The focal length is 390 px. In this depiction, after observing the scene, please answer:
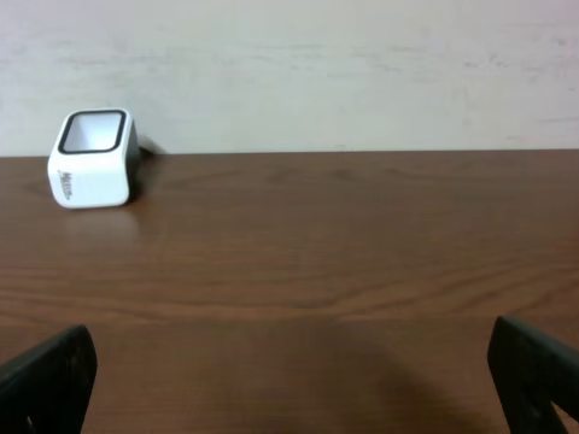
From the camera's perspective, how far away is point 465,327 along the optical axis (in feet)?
1.016

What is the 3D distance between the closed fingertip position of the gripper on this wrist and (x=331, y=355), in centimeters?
20.8

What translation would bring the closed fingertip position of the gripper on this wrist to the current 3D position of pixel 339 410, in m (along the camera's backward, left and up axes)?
(-0.157, -0.034, -0.090)

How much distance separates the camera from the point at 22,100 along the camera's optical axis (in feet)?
1.848

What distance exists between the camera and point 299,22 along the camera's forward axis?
521mm

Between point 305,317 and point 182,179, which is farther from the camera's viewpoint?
point 182,179

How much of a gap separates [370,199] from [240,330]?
0.822 ft

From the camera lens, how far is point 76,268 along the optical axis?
377 mm

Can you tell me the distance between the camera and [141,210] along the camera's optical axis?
1.532 feet

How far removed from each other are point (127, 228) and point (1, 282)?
125 mm

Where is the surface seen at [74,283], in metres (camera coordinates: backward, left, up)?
(-0.357, 0.198, -0.062)

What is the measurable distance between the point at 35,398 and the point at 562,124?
729mm

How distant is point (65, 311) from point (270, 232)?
0.206 meters

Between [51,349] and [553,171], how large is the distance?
63.6 centimetres

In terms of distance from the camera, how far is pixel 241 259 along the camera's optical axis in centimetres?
38.6

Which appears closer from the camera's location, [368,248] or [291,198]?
[368,248]

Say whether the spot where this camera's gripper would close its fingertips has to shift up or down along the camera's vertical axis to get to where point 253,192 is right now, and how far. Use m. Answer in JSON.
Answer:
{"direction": "up", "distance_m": 0.066}

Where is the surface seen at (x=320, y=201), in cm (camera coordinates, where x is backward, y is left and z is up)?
(-48.0, -3.8, 1.9)

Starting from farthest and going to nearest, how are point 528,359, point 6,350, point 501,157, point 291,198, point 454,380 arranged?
point 501,157 → point 291,198 → point 6,350 → point 454,380 → point 528,359

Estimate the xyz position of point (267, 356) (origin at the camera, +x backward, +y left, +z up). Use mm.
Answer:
(-288, 16, -103)

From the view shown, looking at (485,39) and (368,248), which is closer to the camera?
(368,248)

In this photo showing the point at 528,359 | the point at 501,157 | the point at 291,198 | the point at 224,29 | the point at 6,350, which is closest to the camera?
the point at 528,359

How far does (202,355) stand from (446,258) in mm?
247

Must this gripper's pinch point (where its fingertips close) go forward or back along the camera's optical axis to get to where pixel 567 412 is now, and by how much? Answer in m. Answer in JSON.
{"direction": "back", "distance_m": 0.025}

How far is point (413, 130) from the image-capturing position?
1.974ft

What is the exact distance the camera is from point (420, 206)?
47.0 centimetres

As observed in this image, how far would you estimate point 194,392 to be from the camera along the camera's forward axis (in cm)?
26.3
